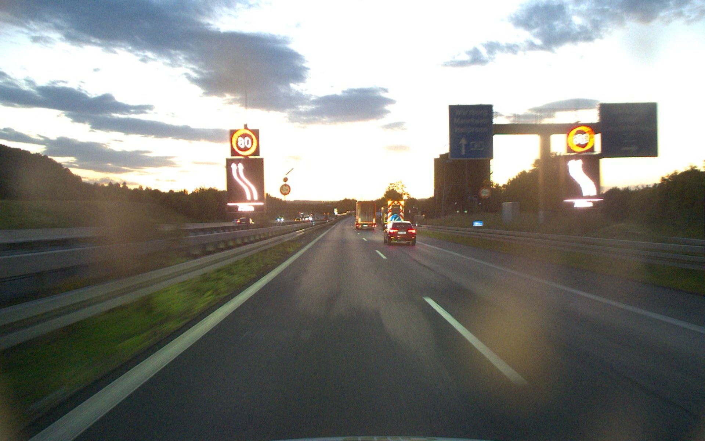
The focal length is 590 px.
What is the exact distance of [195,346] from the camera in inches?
281

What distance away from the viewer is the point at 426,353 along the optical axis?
6944mm

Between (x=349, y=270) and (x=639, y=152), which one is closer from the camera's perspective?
(x=349, y=270)

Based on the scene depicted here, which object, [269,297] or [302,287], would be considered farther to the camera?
[302,287]

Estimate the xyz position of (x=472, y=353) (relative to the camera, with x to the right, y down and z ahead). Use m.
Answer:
(1.31, 1.50, 6.82)

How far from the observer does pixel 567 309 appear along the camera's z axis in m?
10.5

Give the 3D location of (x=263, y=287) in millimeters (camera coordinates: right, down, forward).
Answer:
(-2186, 1545, 13699)

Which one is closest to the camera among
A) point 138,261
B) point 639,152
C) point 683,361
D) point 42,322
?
point 42,322

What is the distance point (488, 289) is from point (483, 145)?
27.4m

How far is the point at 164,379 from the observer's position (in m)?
5.65

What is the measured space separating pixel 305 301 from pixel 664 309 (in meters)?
6.60

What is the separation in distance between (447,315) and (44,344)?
19.2 feet

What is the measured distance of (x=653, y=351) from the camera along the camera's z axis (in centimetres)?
713

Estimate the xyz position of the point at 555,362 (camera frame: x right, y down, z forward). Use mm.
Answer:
(2152, 1508, 6461)

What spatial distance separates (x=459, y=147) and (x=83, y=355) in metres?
35.1

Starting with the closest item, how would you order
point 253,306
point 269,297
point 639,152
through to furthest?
point 253,306, point 269,297, point 639,152

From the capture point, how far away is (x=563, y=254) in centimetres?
2338

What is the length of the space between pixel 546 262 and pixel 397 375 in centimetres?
1773

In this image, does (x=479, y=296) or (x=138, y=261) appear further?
(x=479, y=296)

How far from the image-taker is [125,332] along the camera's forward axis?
299 inches

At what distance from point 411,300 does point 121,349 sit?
6.11 metres

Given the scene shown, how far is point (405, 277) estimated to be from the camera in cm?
1627

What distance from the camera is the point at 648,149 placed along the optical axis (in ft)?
130
